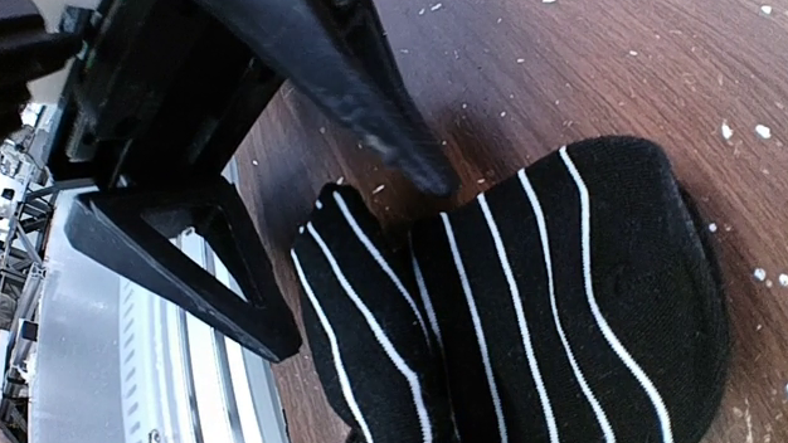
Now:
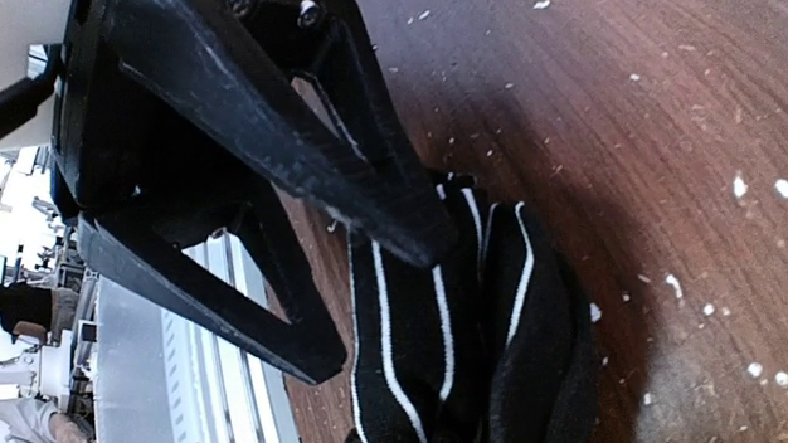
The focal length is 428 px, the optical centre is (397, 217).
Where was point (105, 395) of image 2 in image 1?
[42, 395]
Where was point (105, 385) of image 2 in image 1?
[43, 385]
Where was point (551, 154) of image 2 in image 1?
[562, 112]
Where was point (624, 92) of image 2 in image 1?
[625, 64]
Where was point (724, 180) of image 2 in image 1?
[713, 126]
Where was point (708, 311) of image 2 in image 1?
[712, 228]
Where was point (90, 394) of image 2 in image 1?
[23, 399]
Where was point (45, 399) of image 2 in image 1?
out of view
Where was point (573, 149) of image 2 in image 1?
[582, 107]
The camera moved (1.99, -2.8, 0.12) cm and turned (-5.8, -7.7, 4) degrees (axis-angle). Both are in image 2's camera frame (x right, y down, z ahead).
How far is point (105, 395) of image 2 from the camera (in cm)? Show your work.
In image 1: (42, 395)
Lens distortion: too large to triangulate
Depth ≈ 42.1 cm
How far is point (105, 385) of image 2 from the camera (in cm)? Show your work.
In image 1: (43, 385)
Lens distortion: too large to triangulate
Depth ≈ 42.5 cm
